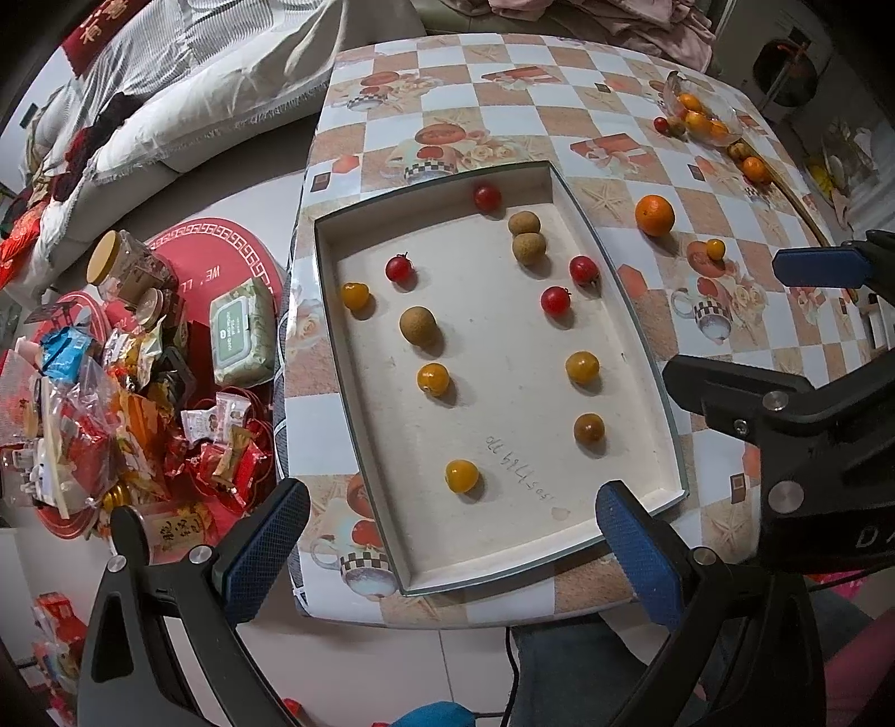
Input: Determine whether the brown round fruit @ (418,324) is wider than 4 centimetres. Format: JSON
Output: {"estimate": false}
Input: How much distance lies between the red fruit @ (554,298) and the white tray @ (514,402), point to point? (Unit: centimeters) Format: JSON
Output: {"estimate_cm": 8.1}
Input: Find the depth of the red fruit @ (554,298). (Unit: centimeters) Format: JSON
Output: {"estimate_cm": 23.8}
